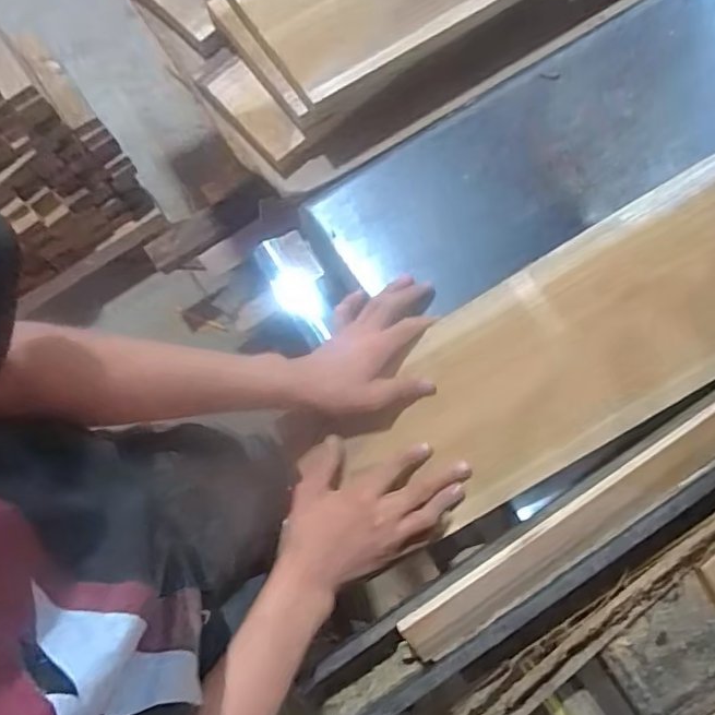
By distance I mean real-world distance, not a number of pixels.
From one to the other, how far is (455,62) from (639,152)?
8.84 inches

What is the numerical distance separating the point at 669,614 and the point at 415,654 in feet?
0.808

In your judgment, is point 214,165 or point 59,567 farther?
point 214,165

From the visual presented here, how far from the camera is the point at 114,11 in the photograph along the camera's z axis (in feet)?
6.099

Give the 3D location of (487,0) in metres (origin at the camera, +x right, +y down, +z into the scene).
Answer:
(0.145, -0.375, 0.687)

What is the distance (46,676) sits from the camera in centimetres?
27.7

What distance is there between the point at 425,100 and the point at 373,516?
1.526 ft

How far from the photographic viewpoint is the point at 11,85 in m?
1.208

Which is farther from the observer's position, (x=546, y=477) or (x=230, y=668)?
(x=546, y=477)

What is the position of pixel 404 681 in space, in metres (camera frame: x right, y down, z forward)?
(0.044, 0.290, 0.512)

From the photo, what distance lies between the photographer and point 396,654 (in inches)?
20.89

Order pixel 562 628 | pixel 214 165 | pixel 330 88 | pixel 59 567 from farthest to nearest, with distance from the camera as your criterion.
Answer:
pixel 214 165 → pixel 330 88 → pixel 562 628 → pixel 59 567

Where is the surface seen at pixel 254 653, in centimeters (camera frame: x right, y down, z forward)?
(-7.6, 22.8, 45.5)

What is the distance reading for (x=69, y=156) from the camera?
4.250 feet

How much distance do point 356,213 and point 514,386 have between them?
25.7cm

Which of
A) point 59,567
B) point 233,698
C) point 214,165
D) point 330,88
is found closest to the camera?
point 59,567

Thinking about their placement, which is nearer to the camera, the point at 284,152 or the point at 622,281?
the point at 622,281

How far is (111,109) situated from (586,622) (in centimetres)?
175.1

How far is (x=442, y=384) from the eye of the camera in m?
0.595

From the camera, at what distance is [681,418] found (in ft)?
1.734

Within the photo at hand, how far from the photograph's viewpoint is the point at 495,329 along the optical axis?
59.6 cm

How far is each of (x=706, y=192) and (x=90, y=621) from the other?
620 millimetres

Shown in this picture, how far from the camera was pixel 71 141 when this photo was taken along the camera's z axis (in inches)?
50.06
